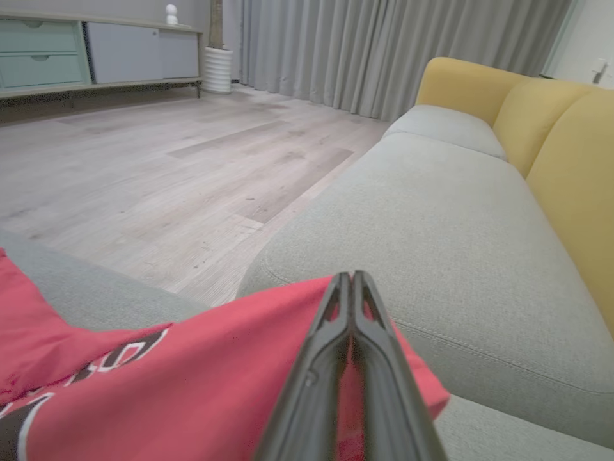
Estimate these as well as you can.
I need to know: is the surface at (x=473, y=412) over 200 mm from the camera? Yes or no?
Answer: yes
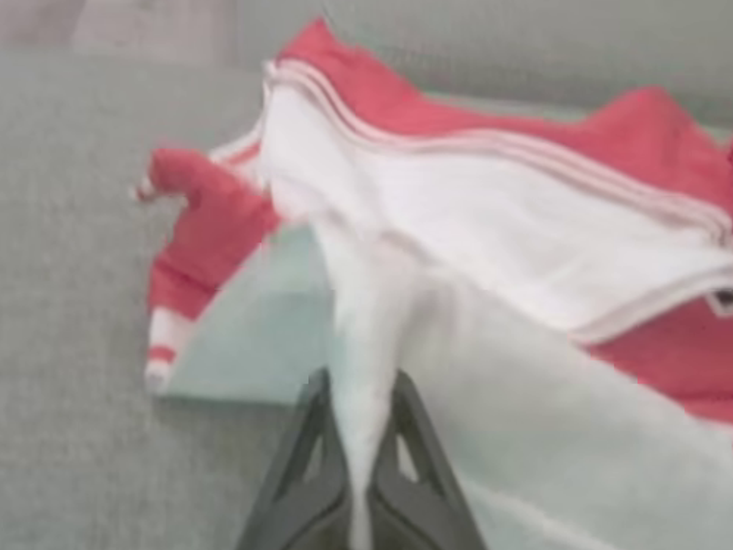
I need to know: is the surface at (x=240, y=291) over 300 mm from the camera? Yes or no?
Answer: no
